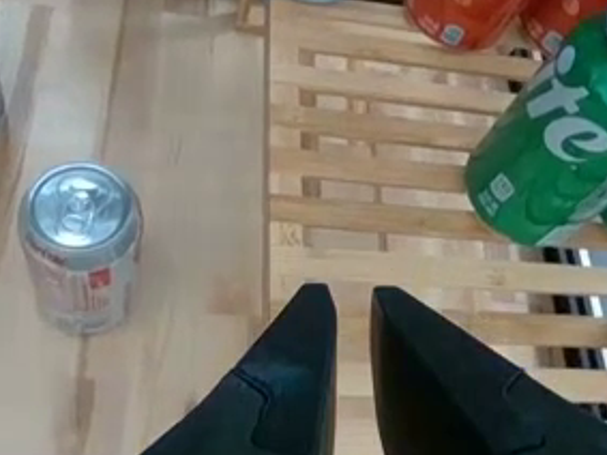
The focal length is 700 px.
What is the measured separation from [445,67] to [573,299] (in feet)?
0.479

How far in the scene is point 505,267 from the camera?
346 mm

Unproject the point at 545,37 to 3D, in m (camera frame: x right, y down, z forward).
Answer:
(0.142, -0.111, 0.404)

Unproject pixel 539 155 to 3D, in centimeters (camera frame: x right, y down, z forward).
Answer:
(10.1, -3.1, 29.7)

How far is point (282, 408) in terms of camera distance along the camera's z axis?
6.8cm

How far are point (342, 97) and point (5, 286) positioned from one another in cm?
25.2

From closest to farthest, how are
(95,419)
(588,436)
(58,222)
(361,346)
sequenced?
1. (588,436)
2. (361,346)
3. (58,222)
4. (95,419)

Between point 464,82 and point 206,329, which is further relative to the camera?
point 206,329

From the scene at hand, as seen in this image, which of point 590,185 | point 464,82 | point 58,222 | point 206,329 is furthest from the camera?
point 206,329

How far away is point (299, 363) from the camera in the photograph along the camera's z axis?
78 millimetres

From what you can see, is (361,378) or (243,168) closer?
(361,378)

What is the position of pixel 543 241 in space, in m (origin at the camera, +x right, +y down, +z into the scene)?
(0.116, 0.006, 0.337)

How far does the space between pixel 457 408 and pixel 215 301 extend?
42.3 centimetres

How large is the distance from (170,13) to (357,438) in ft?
1.370

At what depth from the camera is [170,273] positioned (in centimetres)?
48.4

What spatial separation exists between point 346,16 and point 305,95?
5.7 centimetres

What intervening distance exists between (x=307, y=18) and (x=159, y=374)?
240mm

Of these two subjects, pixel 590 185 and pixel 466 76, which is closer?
pixel 590 185

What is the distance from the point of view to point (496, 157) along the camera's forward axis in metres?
0.324

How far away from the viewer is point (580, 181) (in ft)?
0.955

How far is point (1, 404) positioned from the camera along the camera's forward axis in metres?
0.422

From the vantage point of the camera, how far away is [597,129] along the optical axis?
268mm

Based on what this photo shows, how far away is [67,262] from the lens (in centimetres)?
35.4
